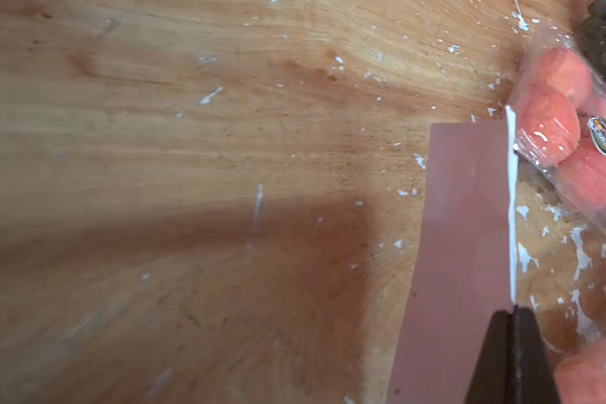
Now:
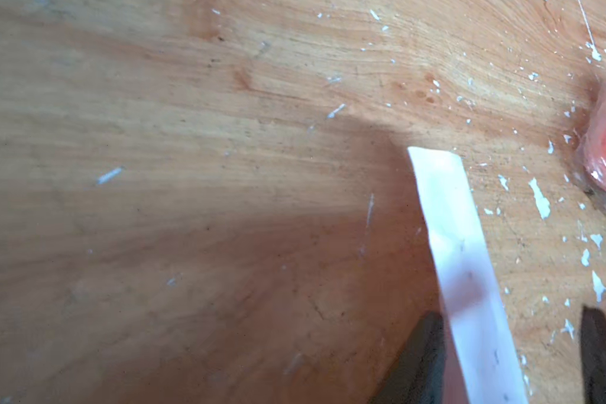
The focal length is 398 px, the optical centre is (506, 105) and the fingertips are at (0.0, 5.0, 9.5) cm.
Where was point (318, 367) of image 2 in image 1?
[195, 381]
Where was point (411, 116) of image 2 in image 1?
[308, 96]
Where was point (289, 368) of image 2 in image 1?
[155, 388]
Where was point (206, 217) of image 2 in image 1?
[32, 229]
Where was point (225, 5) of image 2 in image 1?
out of view
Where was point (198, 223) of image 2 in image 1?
[22, 237]
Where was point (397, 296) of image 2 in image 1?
[295, 293]
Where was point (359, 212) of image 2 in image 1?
[243, 205]
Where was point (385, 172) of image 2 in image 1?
[277, 160]
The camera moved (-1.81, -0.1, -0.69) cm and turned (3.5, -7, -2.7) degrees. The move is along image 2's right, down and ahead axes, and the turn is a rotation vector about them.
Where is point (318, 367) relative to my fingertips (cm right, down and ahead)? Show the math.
Same point in image 1: (195, 381)
Lens distortion: small
Without the rotation = (195, 381) rotated by (-3.5, 7, 2.7) degrees = (244, 379)
Parallax in x = 244 − 318 = -74 px
Pixels from centre = 244 − 506 = -262 px
Depth = (focal length × move right − pixels from centre × move ahead) / parallax = (398 × (-1.81) − (-262) × (-0.69)) / (-74) = (-720.38 − 180.78) / (-74) = -901.16 / (-74) = 12.2 cm
Right of the camera ≈ -5.8 cm
Down from the camera ≈ 7.5 cm
Offset = (right, down, depth) − fingertips = (-5.8, 7.5, 12.2) − (0.0, 5.0, 9.5) = (-5.8, 2.5, 2.7) cm
Would closing now pinch that exact spot? no
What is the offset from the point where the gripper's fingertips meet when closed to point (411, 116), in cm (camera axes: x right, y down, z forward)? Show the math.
Same point in image 1: (308, 96)
Lens distortion: small
Without the rotation = (308, 96) rotated by (-3.5, 7, 2.7) degrees = (366, 112)
Parallax in x = 366 − 411 = -45 px
Pixels from centre = 366 − 506 = -140 px
Depth = (focal length × move right − pixels from centre × move ahead) / parallax = (398 × (-1.81) − (-140) × (-0.69)) / (-45) = (-720.38 − 96.6) / (-45) = -816.98 / (-45) = 18.2 cm
Right of the camera = (x − centre x) × depth / focal length = (411 − 506) × 18.2 / 398 = -4.3 cm
Down from the camera = (y − centre y) × depth / focal length = (116 − 105) × 18.2 / 398 = 0.5 cm
Offset = (right, down, depth) − fingertips = (-4.3, 0.5, 18.2) − (0.0, 5.0, 9.5) = (-4.3, -4.5, 8.7) cm
Would closing now pinch that exact spot? no
